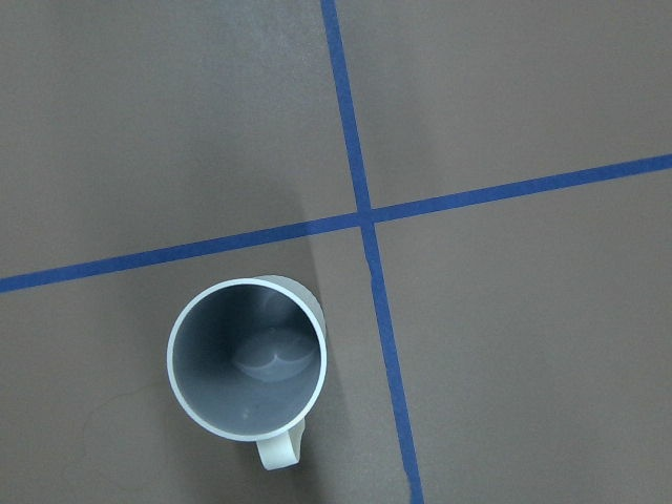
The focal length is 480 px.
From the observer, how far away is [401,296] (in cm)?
35.4

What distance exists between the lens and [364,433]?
1.171 feet

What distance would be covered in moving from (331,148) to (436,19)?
0.12 meters

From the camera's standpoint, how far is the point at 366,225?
13.87 inches

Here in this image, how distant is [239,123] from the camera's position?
351 mm

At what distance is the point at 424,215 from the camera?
1.155 feet

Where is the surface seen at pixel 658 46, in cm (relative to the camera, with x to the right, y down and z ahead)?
(23.4, -14.8, 34.9)

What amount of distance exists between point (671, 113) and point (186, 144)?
0.35 metres

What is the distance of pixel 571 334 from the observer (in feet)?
1.16

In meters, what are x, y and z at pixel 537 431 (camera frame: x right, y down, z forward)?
(0.148, 0.133, 0.356)

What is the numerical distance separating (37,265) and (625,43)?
45.7 cm

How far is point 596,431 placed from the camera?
356 mm

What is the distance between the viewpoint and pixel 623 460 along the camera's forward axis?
356 millimetres

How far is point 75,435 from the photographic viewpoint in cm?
35.6

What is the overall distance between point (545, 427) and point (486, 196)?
175 mm

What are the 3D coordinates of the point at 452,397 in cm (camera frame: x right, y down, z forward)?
(8.5, 10.8, 35.6)

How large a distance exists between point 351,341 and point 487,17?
25.5 cm

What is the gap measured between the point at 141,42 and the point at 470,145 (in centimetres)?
25.0
